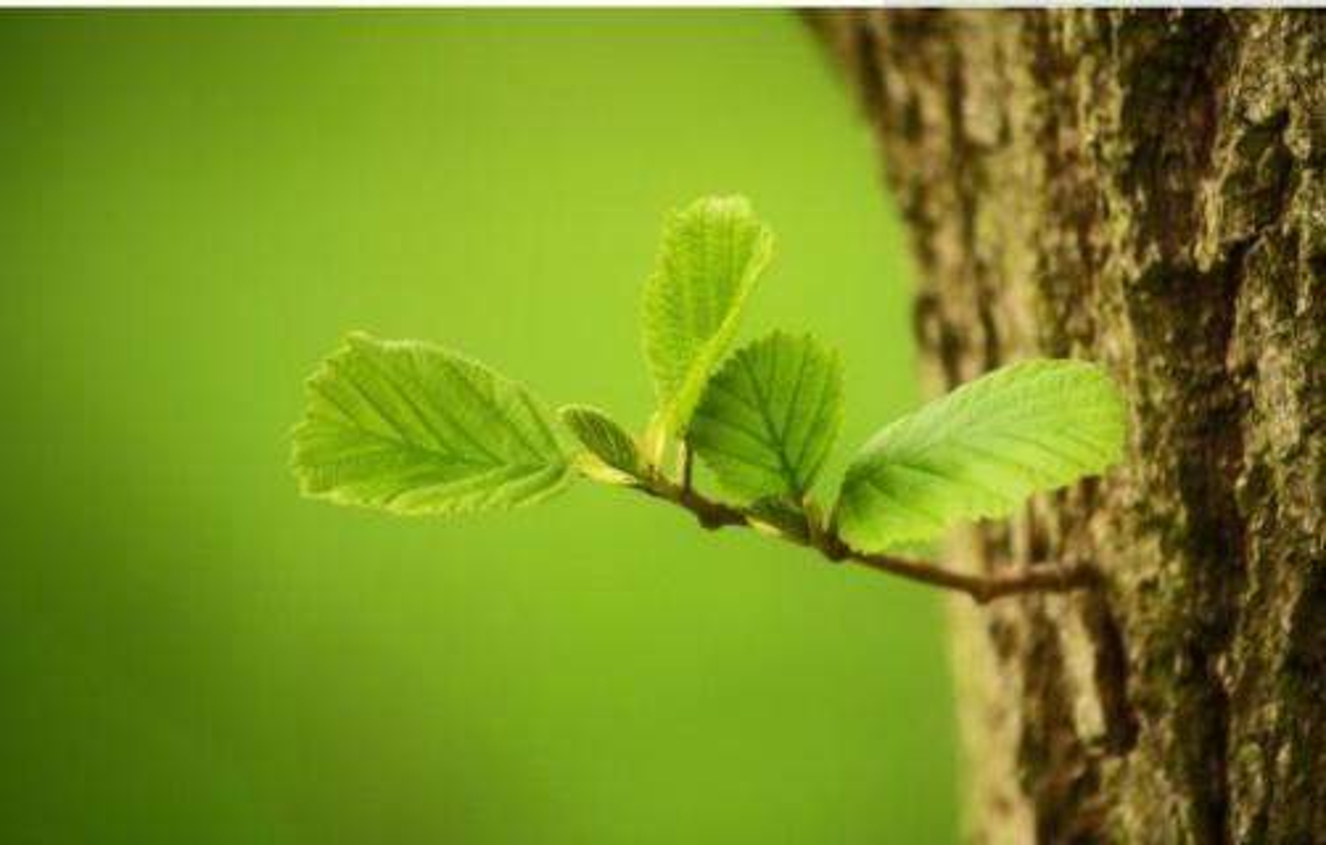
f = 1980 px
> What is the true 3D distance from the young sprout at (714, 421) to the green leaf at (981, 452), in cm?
3.8
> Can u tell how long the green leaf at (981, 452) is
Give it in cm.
4.3
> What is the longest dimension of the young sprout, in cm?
11.4
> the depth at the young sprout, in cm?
28.0
